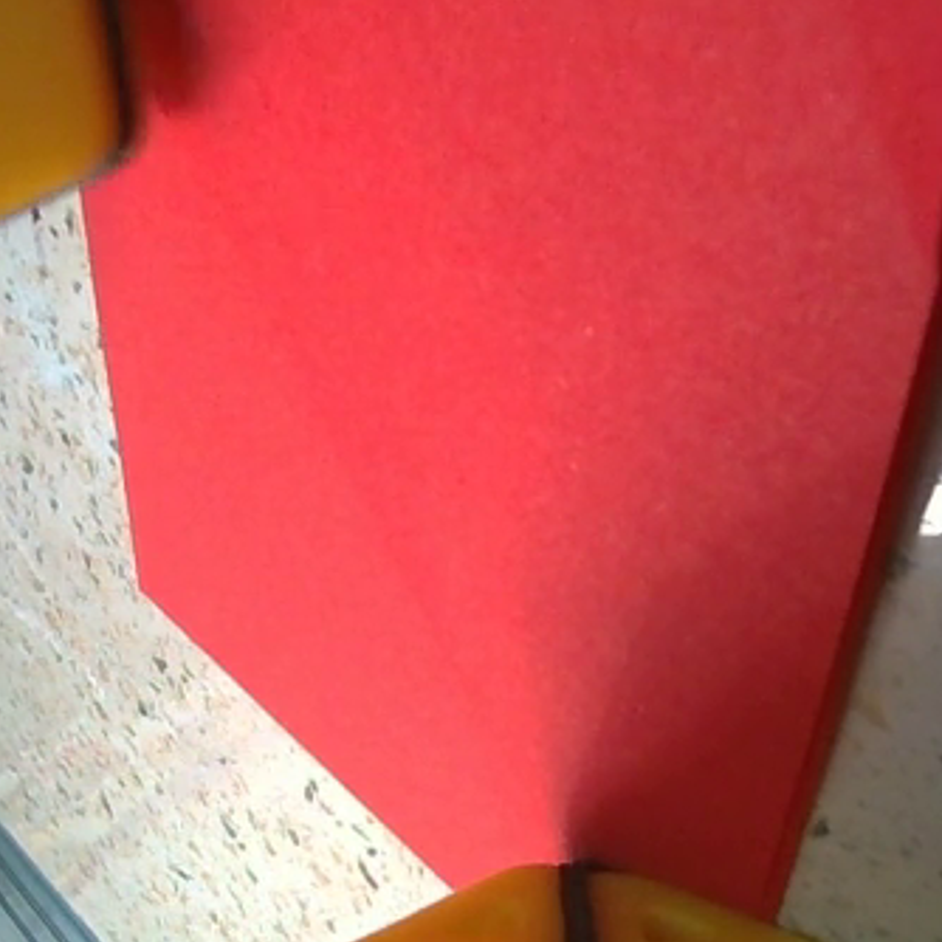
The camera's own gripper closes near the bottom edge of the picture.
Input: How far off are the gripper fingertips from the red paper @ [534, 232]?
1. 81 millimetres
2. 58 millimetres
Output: 2. 58 millimetres
